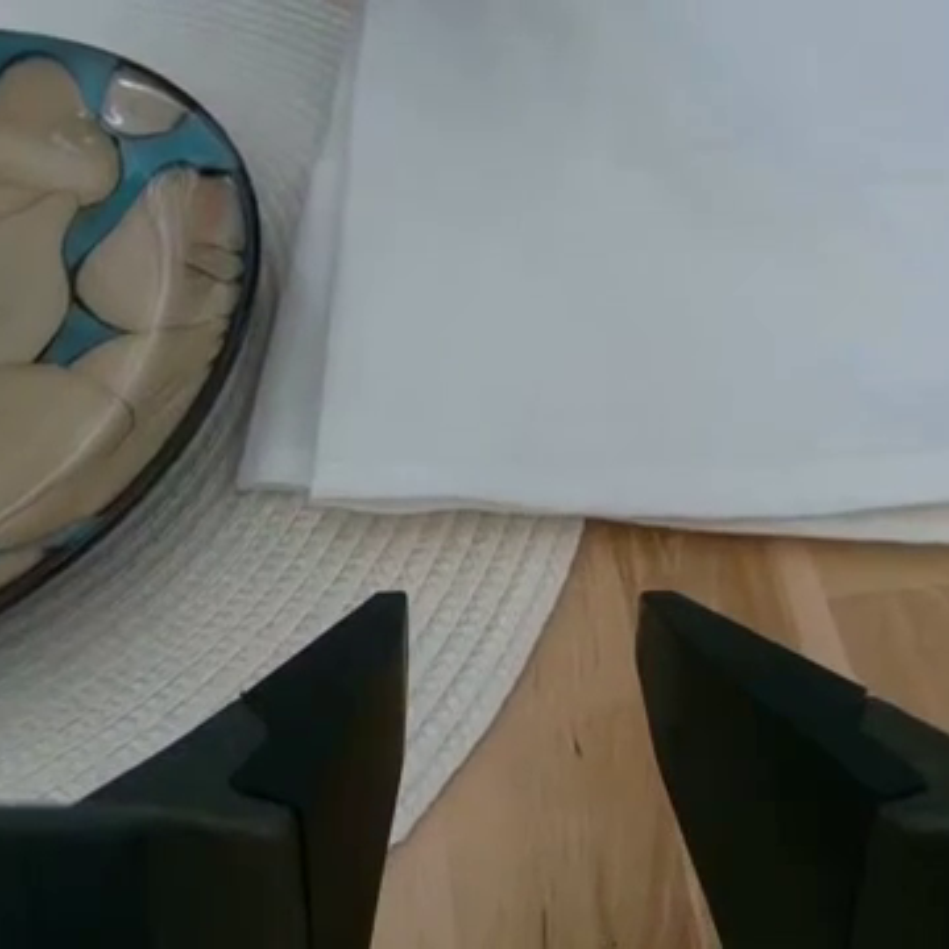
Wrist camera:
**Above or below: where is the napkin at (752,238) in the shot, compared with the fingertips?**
above

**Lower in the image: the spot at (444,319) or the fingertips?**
the fingertips

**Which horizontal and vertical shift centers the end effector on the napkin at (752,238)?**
3.0 inches to the right, then 1.5 inches up

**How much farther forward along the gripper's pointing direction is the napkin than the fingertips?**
6.0 inches

